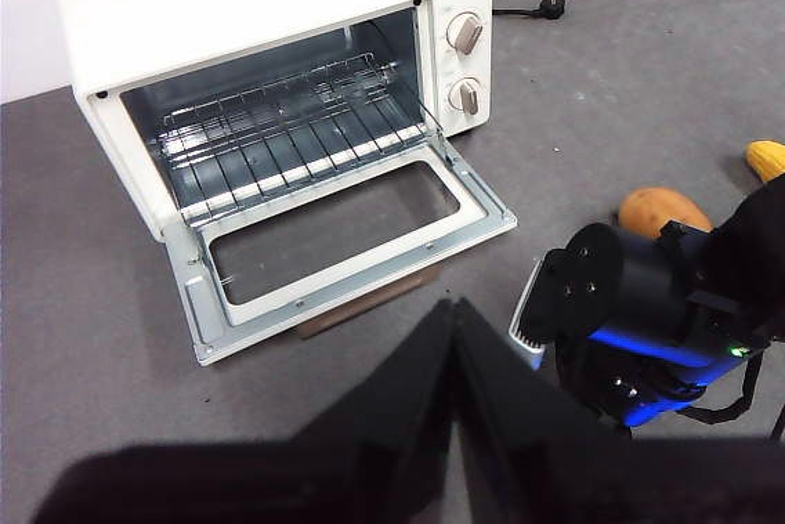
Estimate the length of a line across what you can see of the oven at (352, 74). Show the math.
True size ≈ 35.7 cm
Edges: (120, 177), (489, 14)
Size in pixels = √((489 − 120)² + (177 − 14)²) = 403 px
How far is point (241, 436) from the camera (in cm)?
48.9
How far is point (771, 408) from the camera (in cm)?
49.2
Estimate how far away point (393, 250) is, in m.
0.56
